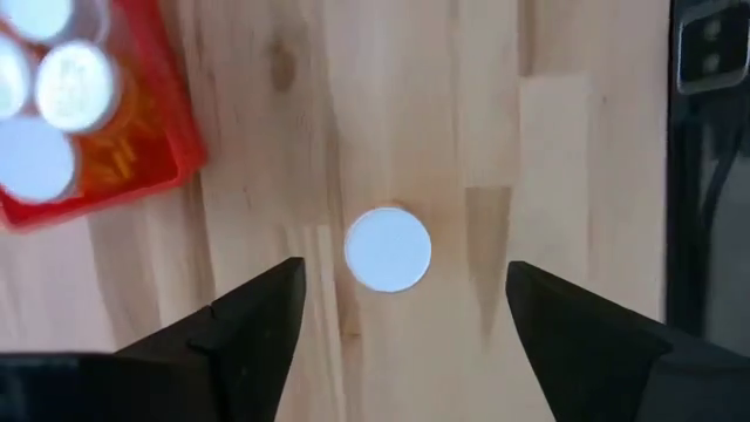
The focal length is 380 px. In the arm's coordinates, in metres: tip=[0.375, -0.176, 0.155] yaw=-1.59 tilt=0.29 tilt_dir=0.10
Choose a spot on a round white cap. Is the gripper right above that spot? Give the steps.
Round white cap: pixel (387, 244)
Where the gripper would land: (403, 241)
Offset right in the image: about -0.009 m
Offset up in the image: about -0.002 m
Image right, in the arm's axes = (cos(yaw), sin(yaw)) = (cos(-1.59), sin(-1.59)) = (-0.019, -1.000)
Image up, in the arm's axes = (-sin(yaw), cos(yaw)) = (1.000, -0.019)
Move = offset right * image right + offset up * image up = -0.009 * (-0.019, -1.000) + (-0.002) * (1.000, -0.019) = (-0.002, 0.009) m
Goal = tip + move = (0.375, -0.176) + (-0.002, 0.009) = (0.373, -0.167) m
Distance to move = sqrt((-0.002)^2 + 0.009^2) = 0.009 m
Lined up (within 0.02 m)? 0.009 < 0.02, so yes
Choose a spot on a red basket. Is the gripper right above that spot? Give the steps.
Red basket: pixel (168, 163)
Where the gripper would land: (403, 241)
Offset right in the image: about -0.134 m
Offset up in the image: about 0.041 m
Image right, in the arm's axes = (cos(yaw), sin(yaw)) = (cos(-1.59), sin(-1.59)) = (-0.019, -1.000)
Image up, in the arm's axes = (-sin(yaw), cos(yaw)) = (1.000, -0.019)
Move = offset right * image right + offset up * image up = -0.134 * (-0.019, -1.000) + 0.041 * (1.000, -0.019) = (0.044, 0.133) m
Goal = tip + move = (0.375, -0.176) + (0.044, 0.133) = (0.419, -0.043) m
Distance to move = sqrt(0.044^2 + 0.133^2) = 0.140 m
Lined up (within 0.02 m)? 0.140 >= 0.02, so no
